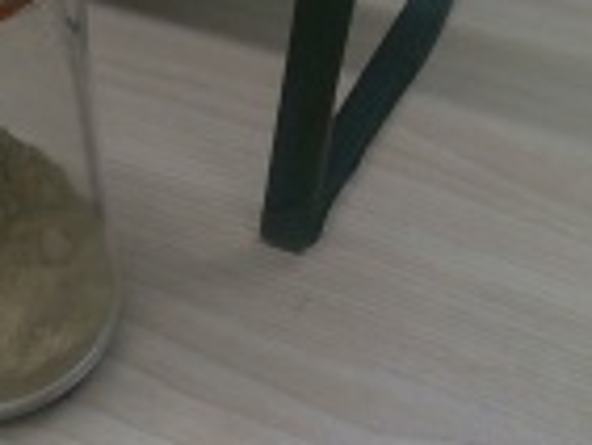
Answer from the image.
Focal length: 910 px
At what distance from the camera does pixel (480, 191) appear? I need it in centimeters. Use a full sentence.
Pixel (480, 191) is at a depth of 26.2 cm.
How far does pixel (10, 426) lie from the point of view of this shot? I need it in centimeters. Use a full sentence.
From the lens, pixel (10, 426) is about 18.3 cm away.
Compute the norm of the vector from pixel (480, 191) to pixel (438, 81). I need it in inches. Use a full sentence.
Between pixel (480, 191) and pixel (438, 81), the distance is 2.0 in.
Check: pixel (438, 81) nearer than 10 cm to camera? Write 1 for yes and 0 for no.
0
